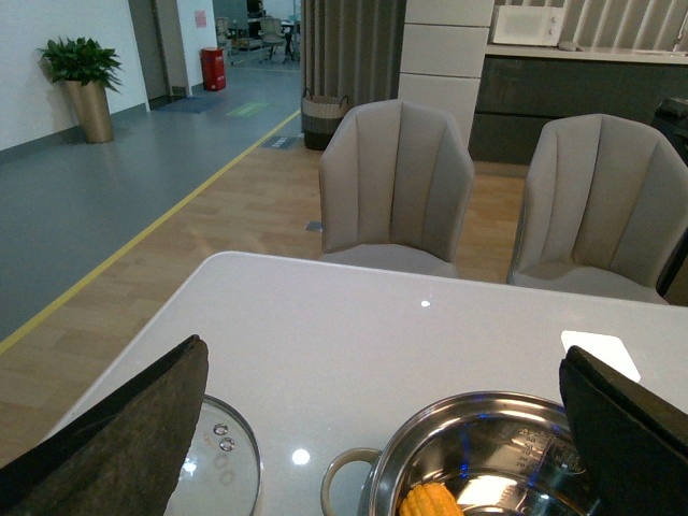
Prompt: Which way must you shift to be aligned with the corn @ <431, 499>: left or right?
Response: That's right.

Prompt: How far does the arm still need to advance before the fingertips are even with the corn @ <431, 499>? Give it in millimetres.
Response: Around 127 mm to go.

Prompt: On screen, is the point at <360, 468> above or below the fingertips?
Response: The point at <360, 468> appears below the fingertips in the image.

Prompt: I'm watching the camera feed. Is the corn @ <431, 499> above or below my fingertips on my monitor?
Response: In the shot, the corn @ <431, 499> is below the fingertips.

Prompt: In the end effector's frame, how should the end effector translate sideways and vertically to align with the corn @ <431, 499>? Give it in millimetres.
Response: Move the gripper 63 mm to the right and 268 mm down.

